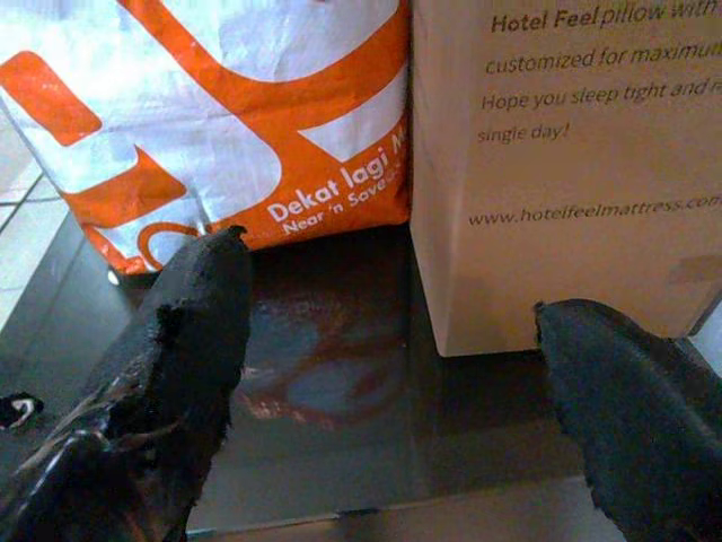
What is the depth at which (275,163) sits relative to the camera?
0.312 m

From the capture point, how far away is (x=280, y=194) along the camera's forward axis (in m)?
0.329

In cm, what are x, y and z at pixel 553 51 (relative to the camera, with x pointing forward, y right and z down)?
(16.1, 6.8, -7.5)

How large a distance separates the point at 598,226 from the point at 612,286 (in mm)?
48

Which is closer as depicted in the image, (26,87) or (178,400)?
(178,400)

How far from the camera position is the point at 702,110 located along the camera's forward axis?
6.94 inches

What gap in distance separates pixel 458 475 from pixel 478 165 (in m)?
0.170

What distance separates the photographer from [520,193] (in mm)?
203

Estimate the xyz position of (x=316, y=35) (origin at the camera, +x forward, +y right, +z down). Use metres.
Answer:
(0.262, -0.025, -0.131)

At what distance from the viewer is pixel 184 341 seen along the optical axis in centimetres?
6.6

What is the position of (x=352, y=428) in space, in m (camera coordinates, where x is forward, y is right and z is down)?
(0.277, -0.004, 0.099)

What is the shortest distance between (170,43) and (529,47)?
0.201 metres

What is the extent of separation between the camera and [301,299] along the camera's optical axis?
353mm

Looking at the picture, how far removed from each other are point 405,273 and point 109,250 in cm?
23.8

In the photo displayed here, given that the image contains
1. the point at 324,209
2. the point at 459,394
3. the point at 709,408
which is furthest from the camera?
the point at 324,209

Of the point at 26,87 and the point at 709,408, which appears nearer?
the point at 709,408

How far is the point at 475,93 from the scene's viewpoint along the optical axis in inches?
6.75

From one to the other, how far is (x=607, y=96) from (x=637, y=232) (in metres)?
0.078

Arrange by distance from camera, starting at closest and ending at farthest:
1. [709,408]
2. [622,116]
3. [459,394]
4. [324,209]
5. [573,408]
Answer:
[709,408] → [573,408] → [622,116] → [459,394] → [324,209]

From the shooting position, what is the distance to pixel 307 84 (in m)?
0.279

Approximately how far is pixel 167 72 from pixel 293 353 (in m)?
0.194

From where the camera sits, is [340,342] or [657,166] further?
[340,342]

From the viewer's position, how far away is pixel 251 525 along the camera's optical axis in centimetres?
24.4
